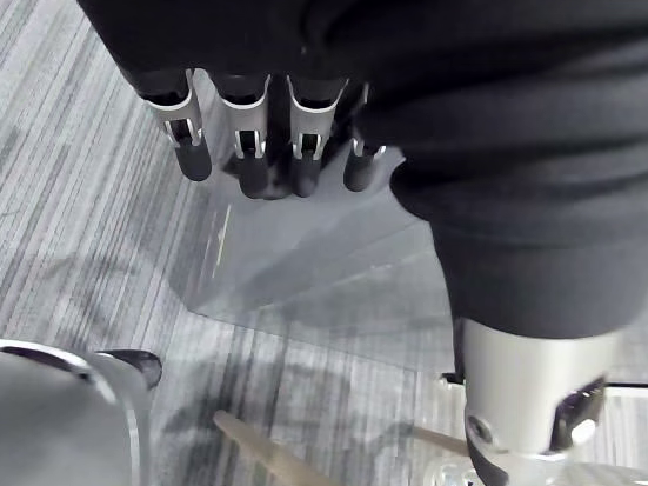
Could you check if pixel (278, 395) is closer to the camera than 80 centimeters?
yes

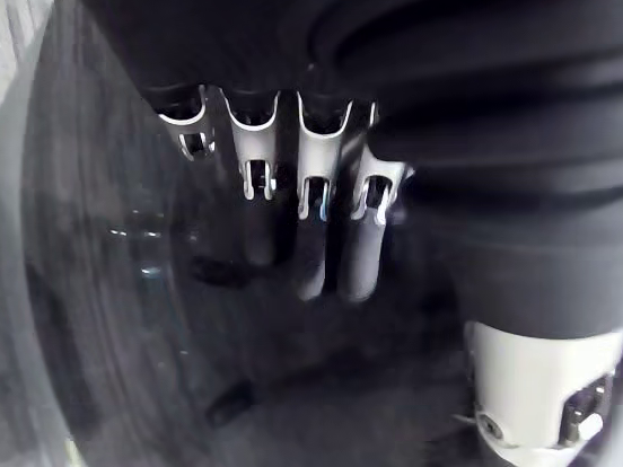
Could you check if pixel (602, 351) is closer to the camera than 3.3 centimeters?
no

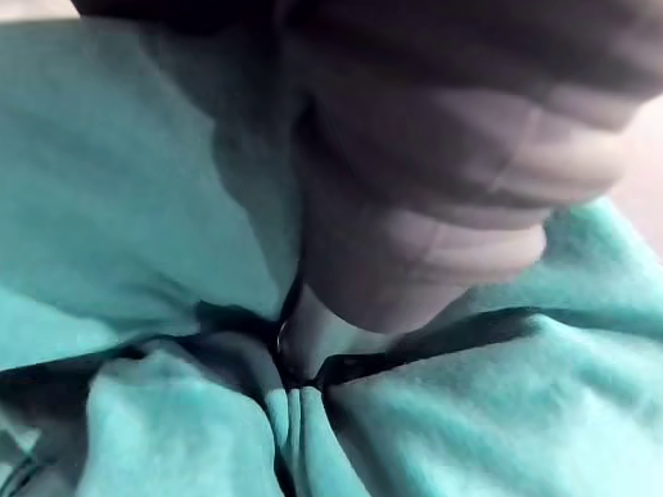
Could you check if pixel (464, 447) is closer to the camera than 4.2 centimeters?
no

